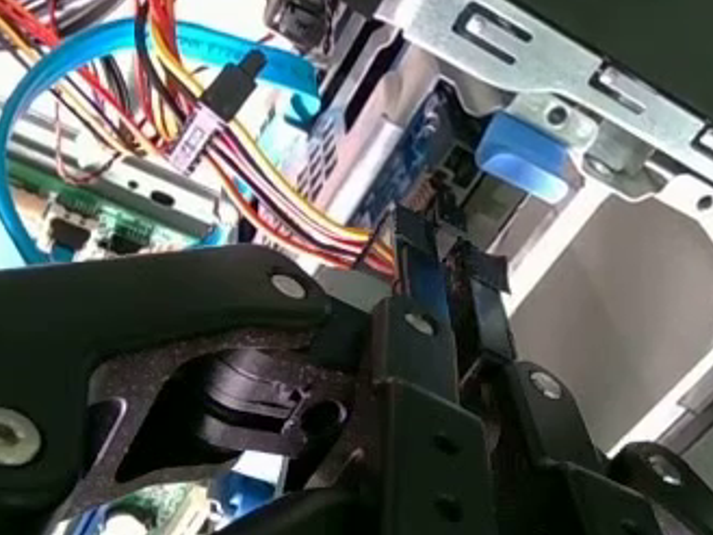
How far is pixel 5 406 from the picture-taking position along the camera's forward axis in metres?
0.072

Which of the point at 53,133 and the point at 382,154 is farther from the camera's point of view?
the point at 53,133

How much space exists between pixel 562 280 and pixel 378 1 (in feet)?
0.560

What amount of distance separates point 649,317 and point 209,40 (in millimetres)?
129

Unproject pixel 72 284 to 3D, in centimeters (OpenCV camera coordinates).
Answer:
(-2.9, 0.2, 8.9)

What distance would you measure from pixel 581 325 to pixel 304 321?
0.170m

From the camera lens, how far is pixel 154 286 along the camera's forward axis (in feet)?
0.312

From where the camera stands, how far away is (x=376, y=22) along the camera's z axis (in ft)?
0.696

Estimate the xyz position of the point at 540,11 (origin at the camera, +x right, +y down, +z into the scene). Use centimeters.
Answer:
(2.7, -3.7, 12.7)

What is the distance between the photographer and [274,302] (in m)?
0.103

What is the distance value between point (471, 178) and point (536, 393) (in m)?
0.054

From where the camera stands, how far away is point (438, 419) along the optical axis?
0.309ft

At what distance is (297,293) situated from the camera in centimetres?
10.8

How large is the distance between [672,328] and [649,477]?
0.317ft

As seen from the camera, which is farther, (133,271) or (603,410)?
(603,410)

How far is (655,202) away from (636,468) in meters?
0.141

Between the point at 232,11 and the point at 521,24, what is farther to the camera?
the point at 232,11

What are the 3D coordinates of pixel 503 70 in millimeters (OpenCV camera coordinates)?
(23, -31, 135)

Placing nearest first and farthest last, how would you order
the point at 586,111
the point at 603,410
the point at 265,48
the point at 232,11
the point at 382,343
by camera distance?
the point at 382,343, the point at 586,111, the point at 265,48, the point at 603,410, the point at 232,11

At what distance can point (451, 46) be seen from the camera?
133 millimetres

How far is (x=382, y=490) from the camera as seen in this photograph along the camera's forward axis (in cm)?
8.0

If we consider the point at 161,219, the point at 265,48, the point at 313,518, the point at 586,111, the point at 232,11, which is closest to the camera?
the point at 313,518

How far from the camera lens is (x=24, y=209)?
0.310 metres
